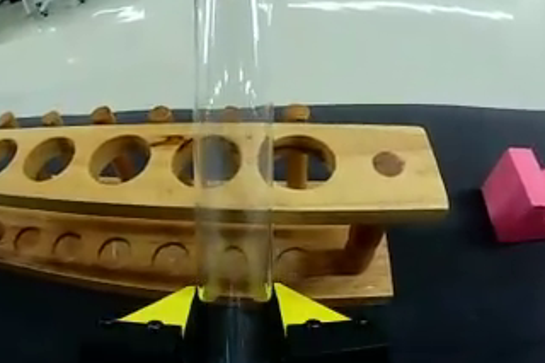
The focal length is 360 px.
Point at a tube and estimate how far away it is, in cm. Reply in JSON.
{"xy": [235, 115], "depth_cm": 8.9}
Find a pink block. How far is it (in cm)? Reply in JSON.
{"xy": [533, 203], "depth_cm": 14.0}
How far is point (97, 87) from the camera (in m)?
1.670
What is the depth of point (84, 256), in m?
0.170
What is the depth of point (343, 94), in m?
1.518
